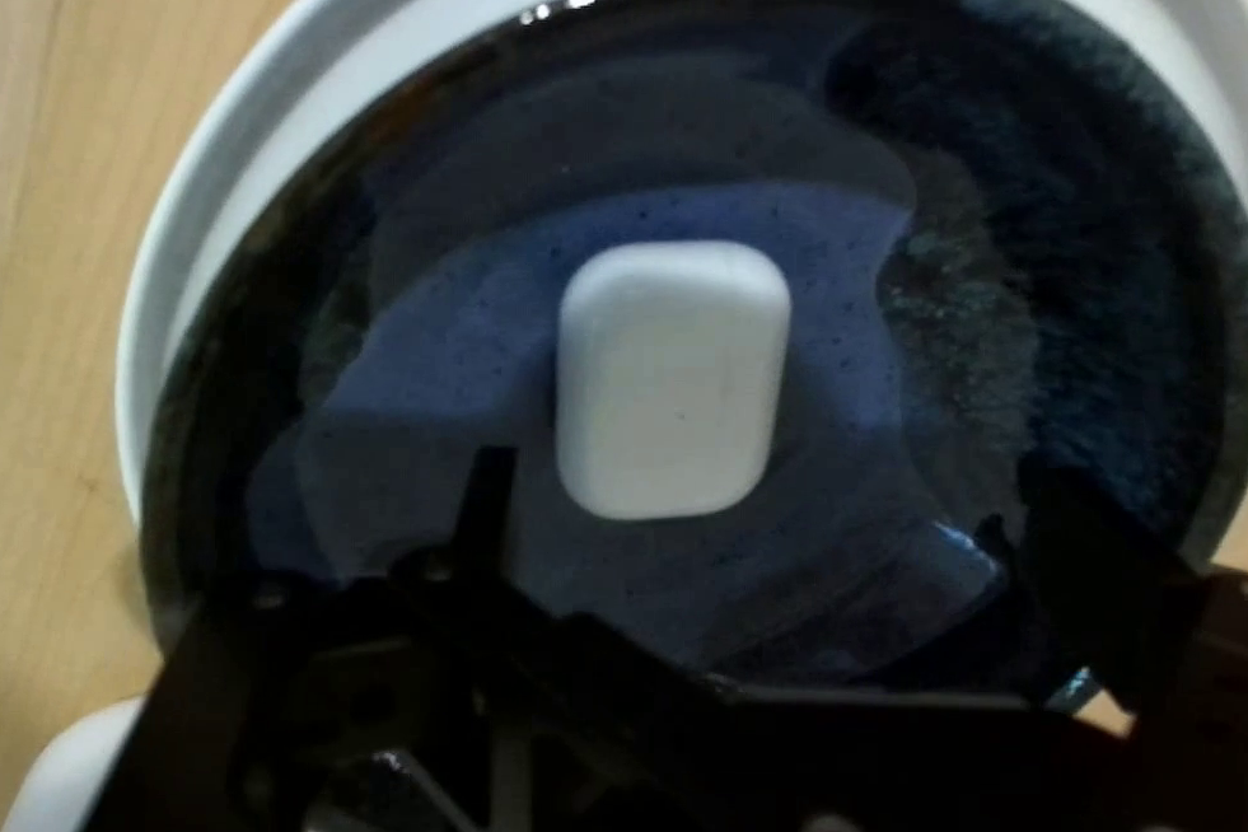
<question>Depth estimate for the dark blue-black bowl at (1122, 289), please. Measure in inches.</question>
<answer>The depth is 6.2 in.</answer>
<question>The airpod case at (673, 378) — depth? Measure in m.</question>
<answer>I'd estimate 0.182 m.</answer>
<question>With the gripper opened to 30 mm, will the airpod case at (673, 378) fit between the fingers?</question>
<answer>No</answer>
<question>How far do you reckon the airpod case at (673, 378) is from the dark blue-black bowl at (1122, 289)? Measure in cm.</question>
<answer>About 7.9 cm.</answer>
